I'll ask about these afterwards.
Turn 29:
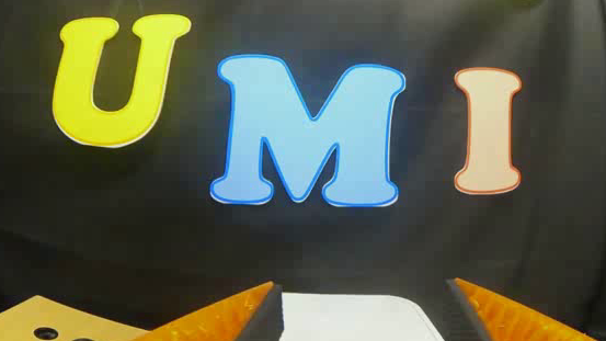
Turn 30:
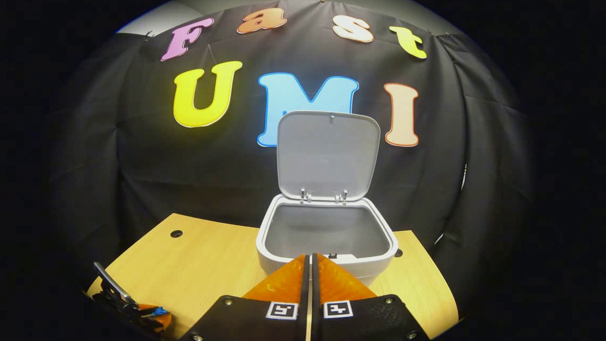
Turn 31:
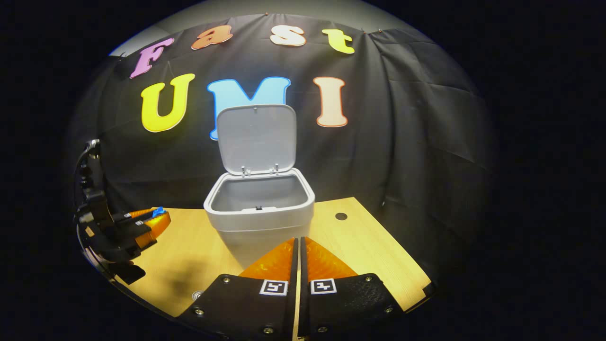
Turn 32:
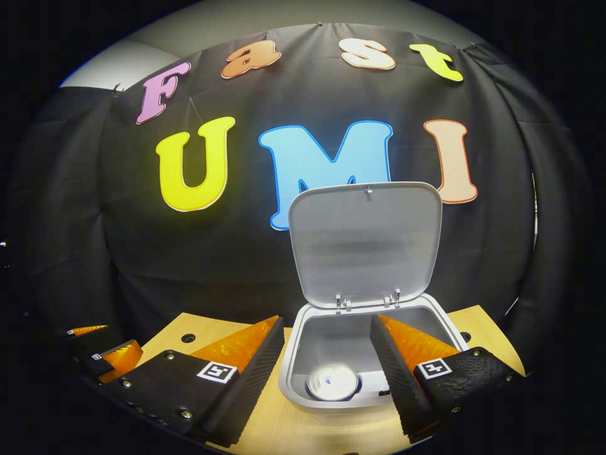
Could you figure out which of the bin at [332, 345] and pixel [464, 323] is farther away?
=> pixel [464, 323]
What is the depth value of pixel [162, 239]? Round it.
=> 56 centimetres
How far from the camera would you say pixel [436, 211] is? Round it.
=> 20 centimetres
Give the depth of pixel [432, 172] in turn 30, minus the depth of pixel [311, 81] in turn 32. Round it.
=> 18 centimetres
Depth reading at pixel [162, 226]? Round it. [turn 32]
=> 55 centimetres
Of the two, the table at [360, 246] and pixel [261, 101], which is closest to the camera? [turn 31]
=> the table at [360, 246]
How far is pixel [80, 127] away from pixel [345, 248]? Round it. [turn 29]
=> 58 centimetres
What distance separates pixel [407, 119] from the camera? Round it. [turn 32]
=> 42 centimetres
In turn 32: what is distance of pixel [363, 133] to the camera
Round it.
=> 44 centimetres
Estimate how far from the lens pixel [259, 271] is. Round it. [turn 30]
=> 39 centimetres
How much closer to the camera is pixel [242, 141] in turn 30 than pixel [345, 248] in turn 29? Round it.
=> 9 centimetres
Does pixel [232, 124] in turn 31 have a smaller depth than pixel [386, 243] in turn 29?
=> yep
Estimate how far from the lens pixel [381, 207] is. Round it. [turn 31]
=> 87 centimetres
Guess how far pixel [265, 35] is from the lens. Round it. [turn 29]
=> 61 centimetres
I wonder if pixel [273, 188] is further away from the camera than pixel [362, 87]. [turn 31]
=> nope
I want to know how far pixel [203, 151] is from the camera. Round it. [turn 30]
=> 55 centimetres
